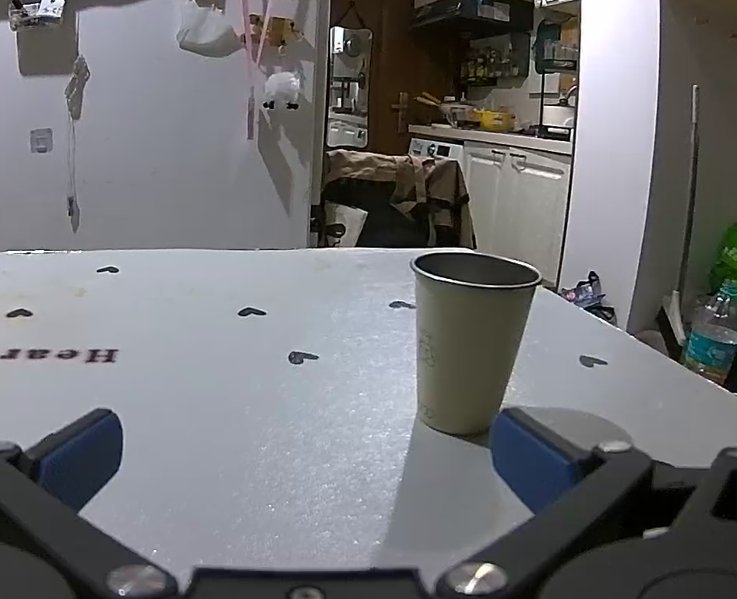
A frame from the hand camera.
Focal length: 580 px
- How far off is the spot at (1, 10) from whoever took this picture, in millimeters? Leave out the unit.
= 1023
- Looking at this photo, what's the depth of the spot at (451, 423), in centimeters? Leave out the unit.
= 36.5
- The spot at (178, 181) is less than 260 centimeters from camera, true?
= yes
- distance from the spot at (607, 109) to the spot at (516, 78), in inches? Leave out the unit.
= 55.8
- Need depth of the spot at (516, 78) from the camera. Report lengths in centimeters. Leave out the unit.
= 308.0
